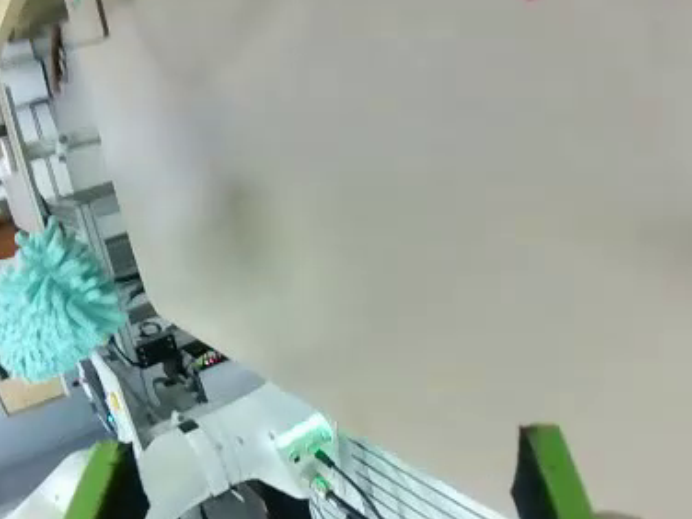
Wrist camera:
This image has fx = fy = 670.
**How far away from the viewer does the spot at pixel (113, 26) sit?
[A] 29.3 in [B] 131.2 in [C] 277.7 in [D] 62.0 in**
[A] 29.3 in

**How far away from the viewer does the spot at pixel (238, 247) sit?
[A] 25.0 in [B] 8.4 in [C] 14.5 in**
[A] 25.0 in

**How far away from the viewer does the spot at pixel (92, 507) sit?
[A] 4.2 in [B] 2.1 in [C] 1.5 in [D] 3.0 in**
[A] 4.2 in

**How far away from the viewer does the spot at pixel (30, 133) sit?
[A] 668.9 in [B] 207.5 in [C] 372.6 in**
[B] 207.5 in

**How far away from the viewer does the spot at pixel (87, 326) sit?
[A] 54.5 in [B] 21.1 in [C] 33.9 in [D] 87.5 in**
[B] 21.1 in

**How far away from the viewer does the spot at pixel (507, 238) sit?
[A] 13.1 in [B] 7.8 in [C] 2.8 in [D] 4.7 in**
[A] 13.1 in

